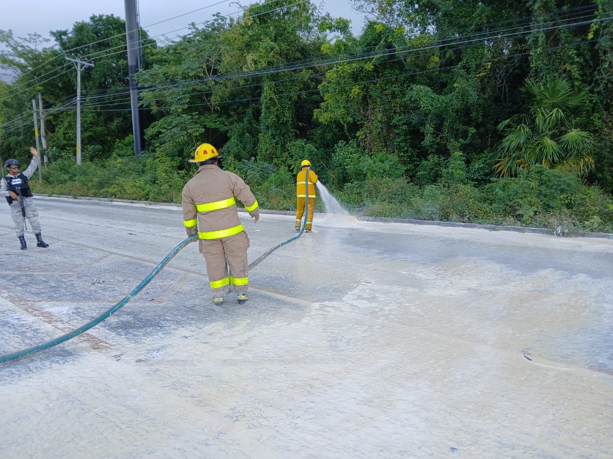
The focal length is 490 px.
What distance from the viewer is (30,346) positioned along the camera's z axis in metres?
4.64

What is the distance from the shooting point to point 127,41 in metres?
27.4

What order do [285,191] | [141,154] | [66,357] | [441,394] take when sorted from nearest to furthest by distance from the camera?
[441,394] → [66,357] → [285,191] → [141,154]

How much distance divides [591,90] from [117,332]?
15.3 meters

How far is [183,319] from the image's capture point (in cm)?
533

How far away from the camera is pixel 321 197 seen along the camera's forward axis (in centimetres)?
1639

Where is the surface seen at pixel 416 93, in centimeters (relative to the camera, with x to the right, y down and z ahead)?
(401, -495, 1764)

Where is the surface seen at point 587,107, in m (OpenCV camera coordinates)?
(8.35, -3.63, 14.41)

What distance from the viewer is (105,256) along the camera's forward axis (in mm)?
8953

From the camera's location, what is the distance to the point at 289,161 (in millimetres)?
23391

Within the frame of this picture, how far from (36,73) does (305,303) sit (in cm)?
4217

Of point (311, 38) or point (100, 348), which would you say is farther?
point (311, 38)

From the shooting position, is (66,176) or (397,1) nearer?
(397,1)

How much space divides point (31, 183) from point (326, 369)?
3700 centimetres

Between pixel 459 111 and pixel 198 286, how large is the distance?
553 inches

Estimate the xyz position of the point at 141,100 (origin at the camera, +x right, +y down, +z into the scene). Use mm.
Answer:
(-10444, -8224, 30844)

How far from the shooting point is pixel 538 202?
38.4 ft

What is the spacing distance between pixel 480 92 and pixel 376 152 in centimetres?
465

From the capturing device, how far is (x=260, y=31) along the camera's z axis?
2319 centimetres

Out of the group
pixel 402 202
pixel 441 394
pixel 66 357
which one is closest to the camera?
pixel 441 394

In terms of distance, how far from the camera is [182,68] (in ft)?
85.9

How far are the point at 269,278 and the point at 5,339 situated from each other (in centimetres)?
331

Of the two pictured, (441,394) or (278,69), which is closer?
(441,394)
